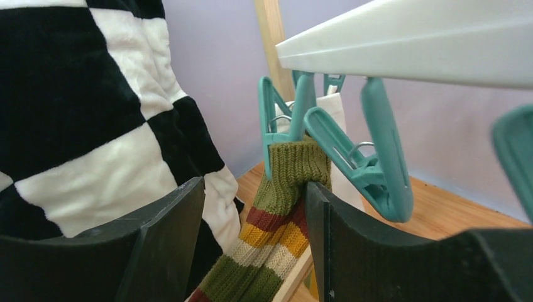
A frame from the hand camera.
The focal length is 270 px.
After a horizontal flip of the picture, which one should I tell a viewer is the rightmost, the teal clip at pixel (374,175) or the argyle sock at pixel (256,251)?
the argyle sock
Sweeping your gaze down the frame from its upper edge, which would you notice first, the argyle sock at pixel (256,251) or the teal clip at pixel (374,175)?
the teal clip
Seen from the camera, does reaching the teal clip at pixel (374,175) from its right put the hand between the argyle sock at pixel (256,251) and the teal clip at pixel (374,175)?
no
